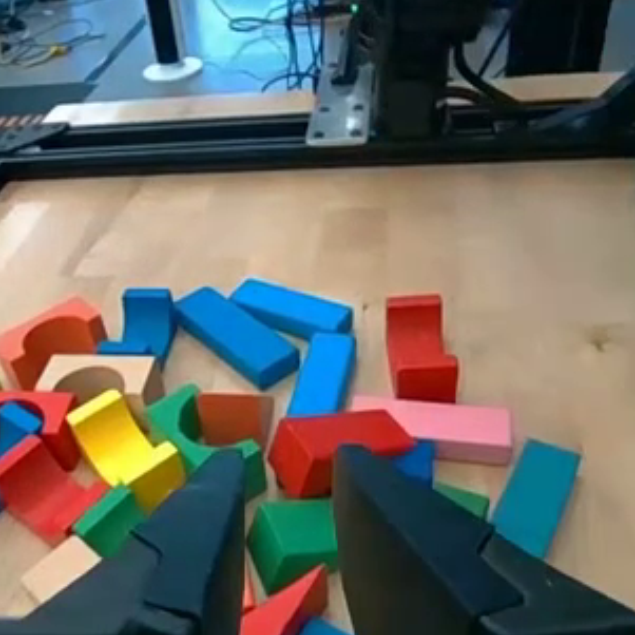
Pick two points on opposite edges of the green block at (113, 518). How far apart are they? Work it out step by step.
Physical size ≈ 2.7 cm
Opposite edges: (89, 543), (133, 499)
Apparent size = √((133 − 89)² + (543 − 499)²) = 62 px
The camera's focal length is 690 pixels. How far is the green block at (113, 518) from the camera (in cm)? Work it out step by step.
Depth = focal length × physical size ÷ apparent size = 690 × 2.7 ÷ 62 = 30.0 cm
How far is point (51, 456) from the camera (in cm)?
33.9
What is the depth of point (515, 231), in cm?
46.8
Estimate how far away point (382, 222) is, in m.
0.501
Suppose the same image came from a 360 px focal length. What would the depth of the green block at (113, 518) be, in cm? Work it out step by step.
Depth = focal length × physical size ÷ apparent size = 360 × 2.7 ÷ 62 = 15.7 cm
